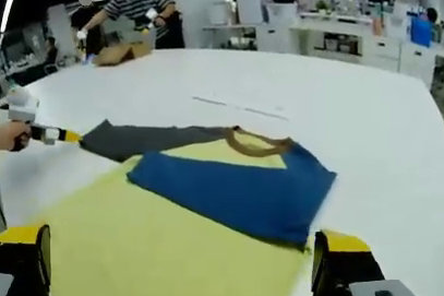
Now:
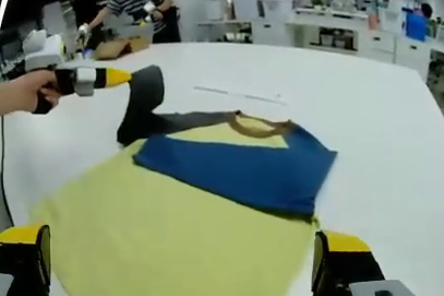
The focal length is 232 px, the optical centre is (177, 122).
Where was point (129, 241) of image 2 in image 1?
[120, 263]
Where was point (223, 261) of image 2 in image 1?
[211, 288]
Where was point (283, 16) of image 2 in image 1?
[287, 22]
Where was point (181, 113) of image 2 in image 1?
[179, 127]
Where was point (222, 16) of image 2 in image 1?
[226, 21]
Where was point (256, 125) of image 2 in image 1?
[255, 142]
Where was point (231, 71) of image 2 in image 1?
[233, 81]
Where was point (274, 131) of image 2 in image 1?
[272, 150]
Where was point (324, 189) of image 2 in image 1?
[321, 214]
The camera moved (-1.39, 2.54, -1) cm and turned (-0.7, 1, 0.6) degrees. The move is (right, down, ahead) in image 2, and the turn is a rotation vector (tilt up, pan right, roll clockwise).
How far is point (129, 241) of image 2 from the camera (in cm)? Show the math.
In image 1: (120, 263)
Lens distortion: too large to triangulate
Depth ≈ 25.0 cm
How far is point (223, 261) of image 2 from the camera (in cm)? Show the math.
In image 1: (211, 288)
Lens distortion: too large to triangulate
Depth ≈ 20.8 cm
